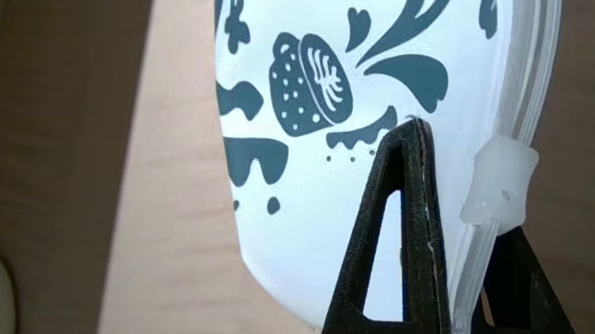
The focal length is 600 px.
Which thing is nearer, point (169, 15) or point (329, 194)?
point (329, 194)

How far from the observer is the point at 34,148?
32.9cm

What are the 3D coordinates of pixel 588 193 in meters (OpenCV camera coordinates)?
(0.077, 0.007, 0.149)

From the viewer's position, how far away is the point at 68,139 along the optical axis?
0.310 meters

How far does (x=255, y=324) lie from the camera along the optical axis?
0.690 ft

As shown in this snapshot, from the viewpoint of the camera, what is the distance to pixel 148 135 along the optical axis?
268mm

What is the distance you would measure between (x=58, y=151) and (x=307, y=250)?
0.207 metres

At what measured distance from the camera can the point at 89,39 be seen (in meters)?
0.314

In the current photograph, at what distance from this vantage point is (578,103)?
0.504 feet

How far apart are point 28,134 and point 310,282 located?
241mm

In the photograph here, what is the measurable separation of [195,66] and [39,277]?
0.440 feet

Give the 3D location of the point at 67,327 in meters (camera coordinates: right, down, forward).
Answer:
(-0.102, 0.072, 0.282)

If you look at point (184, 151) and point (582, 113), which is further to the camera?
point (184, 151)

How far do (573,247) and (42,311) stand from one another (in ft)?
0.808

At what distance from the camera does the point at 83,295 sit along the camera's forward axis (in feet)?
0.912

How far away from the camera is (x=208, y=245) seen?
0.232 meters

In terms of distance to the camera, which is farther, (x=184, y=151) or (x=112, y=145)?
(x=112, y=145)

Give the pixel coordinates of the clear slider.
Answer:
[501,185]
